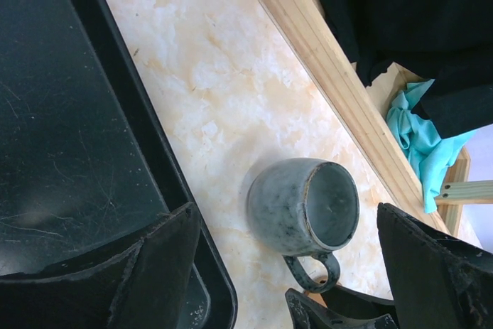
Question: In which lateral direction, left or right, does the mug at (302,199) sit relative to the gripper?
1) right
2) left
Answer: 1

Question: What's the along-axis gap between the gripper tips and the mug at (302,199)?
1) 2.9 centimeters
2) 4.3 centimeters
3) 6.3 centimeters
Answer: 3

